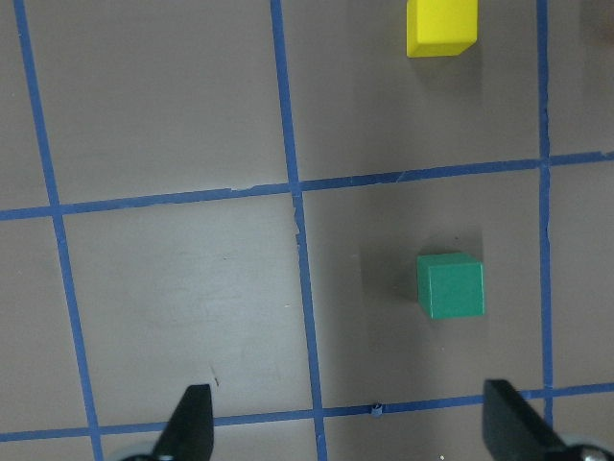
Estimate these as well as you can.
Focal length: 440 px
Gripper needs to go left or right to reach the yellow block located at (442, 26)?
right
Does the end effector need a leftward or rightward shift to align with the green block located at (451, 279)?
right
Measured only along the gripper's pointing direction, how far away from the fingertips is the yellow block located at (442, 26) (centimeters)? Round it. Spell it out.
twenty-three centimetres
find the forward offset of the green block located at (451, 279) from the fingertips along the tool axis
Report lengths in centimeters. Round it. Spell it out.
twenty-four centimetres
